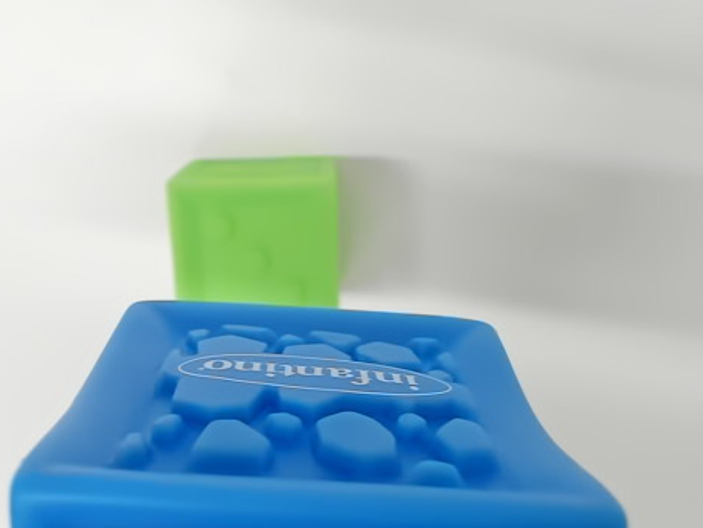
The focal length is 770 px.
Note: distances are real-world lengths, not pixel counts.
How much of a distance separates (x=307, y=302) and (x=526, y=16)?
0.13m

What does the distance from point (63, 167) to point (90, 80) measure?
0.03 metres

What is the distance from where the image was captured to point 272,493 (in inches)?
2.77

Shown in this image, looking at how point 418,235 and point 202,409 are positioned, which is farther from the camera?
point 418,235

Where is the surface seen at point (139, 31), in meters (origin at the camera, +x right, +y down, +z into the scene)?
(-0.076, -0.084, 0.280)

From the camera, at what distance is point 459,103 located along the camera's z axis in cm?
29.0

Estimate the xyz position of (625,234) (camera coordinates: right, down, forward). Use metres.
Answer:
(0.105, -0.011, 0.304)

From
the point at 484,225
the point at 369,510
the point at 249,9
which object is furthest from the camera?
the point at 484,225

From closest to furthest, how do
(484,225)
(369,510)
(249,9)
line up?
(369,510)
(249,9)
(484,225)

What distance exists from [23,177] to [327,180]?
0.413 feet

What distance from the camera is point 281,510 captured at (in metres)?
0.07

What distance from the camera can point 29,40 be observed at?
27.9 centimetres

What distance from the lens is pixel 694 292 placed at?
0.31 meters

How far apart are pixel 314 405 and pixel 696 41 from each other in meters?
0.26

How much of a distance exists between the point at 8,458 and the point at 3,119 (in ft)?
0.46

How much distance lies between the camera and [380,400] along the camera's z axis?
0.282ft

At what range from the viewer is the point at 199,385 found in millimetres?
85

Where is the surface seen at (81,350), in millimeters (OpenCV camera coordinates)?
(-109, 35, 307)

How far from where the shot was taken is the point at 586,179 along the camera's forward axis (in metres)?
0.30

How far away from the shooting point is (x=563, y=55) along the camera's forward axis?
287mm

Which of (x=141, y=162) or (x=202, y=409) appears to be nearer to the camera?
(x=202, y=409)

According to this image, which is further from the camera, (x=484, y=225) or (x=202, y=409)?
(x=484, y=225)

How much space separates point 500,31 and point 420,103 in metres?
0.04
